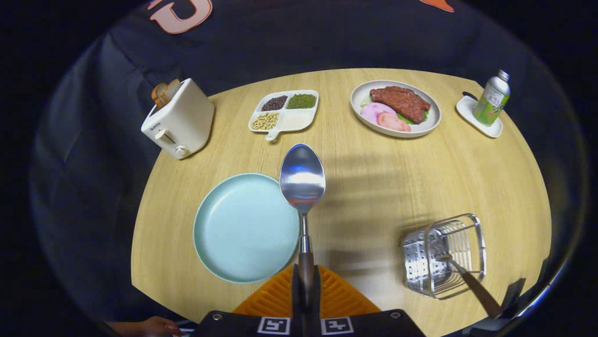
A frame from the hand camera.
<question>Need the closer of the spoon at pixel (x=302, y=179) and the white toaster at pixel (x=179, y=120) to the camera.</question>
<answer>spoon</answer>
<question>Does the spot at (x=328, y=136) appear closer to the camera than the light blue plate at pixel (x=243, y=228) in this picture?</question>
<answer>no</answer>
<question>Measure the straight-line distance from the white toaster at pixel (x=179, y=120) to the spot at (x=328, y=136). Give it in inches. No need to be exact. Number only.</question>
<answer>13</answer>
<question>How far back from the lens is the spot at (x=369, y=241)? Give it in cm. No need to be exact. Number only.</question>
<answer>25</answer>
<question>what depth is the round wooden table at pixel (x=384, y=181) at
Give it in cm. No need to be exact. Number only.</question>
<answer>29</answer>
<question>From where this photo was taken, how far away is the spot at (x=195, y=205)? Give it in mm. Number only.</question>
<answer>366</answer>
